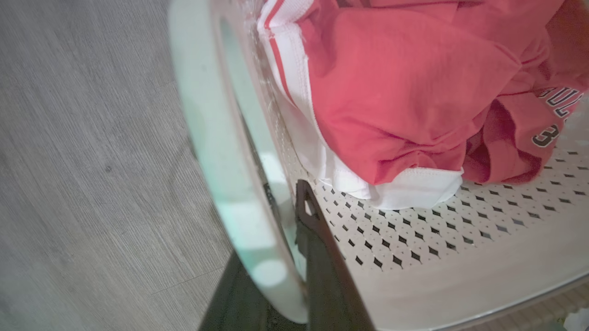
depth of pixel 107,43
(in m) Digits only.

0.317

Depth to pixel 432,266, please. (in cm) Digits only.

16.2

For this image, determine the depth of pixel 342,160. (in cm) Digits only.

16.4

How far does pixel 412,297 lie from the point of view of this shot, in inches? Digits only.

5.7

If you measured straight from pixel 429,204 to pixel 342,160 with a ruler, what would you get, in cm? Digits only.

10.4

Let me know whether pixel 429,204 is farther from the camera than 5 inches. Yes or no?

Yes

